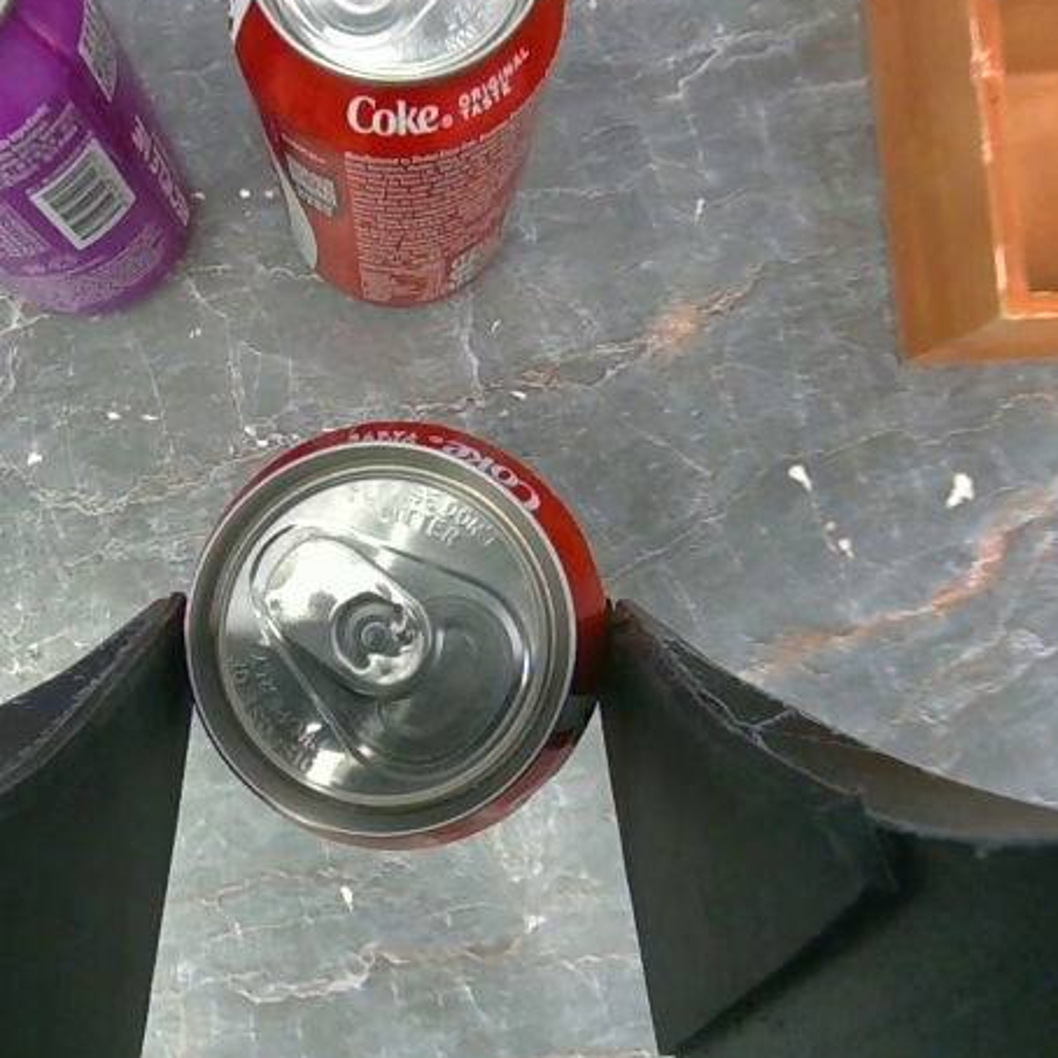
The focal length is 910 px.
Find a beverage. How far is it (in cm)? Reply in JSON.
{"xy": [397, 75], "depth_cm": 15.7}
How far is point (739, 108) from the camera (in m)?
0.273
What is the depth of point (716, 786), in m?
0.093
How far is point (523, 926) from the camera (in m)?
0.255
